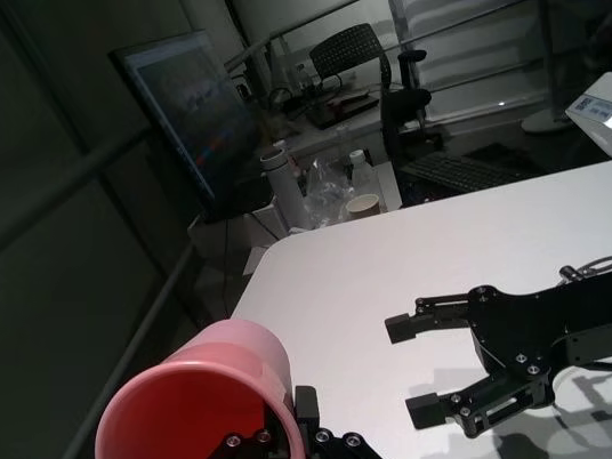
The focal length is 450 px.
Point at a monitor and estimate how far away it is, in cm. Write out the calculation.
Location: (176, 79)
Edge pixels: (156, 42), (241, 177)
Apparent span = √((241 − 156)² + (177 − 42)²) = 160 px
True span ≈ 39.7 cm
Depth = focal length × true span / apparent span = 450 × 39.7 / 160 = 111.7 cm
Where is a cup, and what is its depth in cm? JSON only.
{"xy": [169, 417], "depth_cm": 18.6}
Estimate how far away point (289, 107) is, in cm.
203.7
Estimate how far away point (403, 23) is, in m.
2.682
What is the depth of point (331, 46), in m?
2.625
